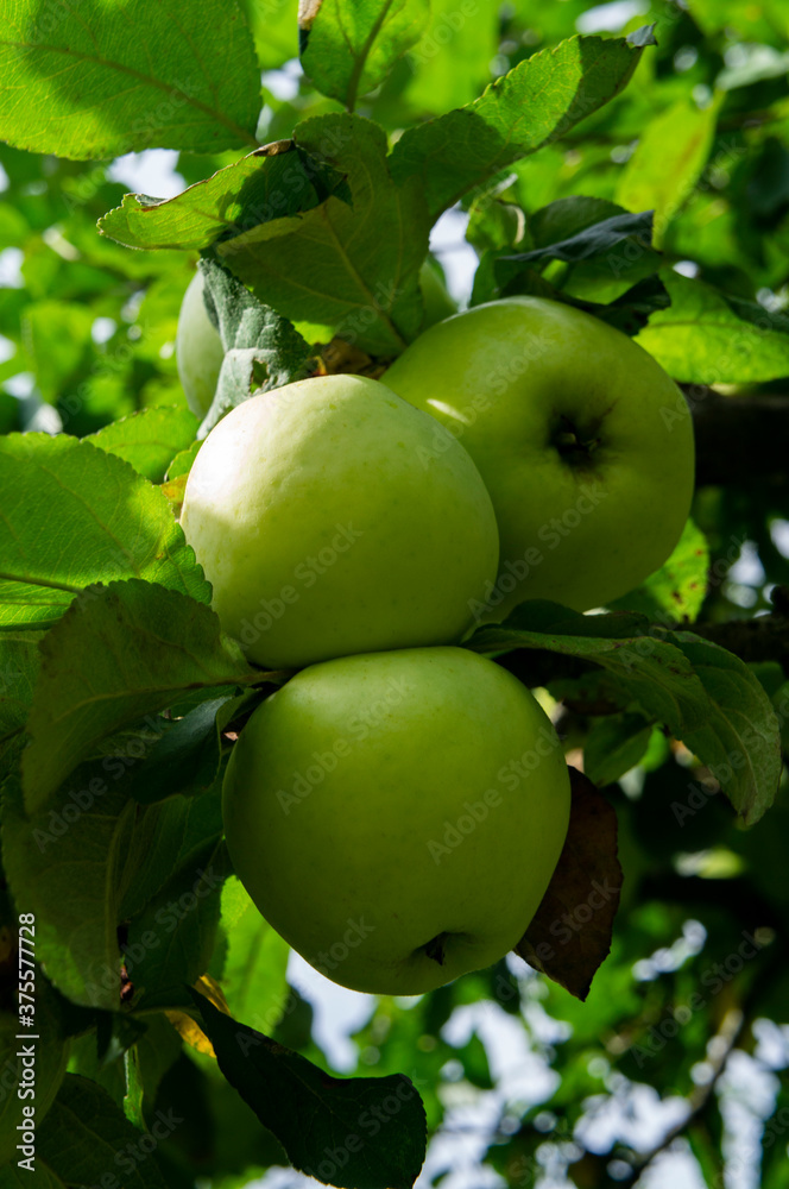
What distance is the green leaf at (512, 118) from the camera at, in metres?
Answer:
0.375 meters.
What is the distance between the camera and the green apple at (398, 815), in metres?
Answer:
0.310 meters.
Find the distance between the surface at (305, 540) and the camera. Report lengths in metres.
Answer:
0.325 meters.
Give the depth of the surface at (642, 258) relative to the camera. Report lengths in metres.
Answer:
0.401 meters.
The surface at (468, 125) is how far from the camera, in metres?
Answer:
0.374 meters.
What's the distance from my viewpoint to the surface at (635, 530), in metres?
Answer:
0.376 meters.
